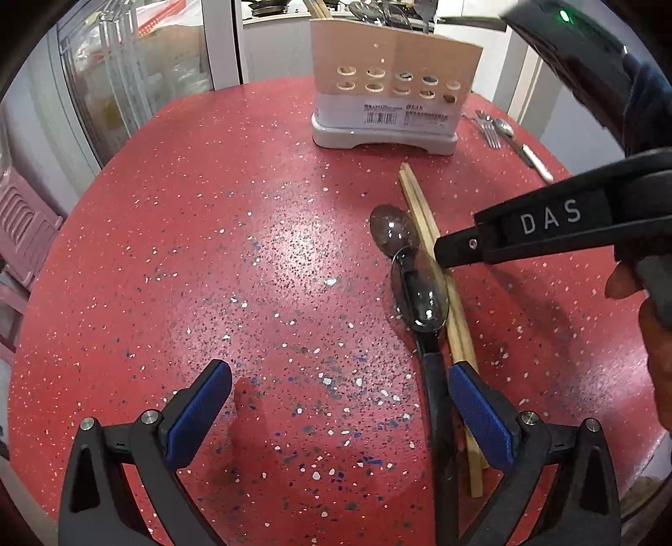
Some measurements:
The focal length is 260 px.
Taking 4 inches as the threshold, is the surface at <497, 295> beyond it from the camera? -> Yes.
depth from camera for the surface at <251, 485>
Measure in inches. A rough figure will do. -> 4 inches.
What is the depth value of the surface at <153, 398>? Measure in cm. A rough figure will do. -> 11 centimeters.
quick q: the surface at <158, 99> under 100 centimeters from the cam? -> Yes.
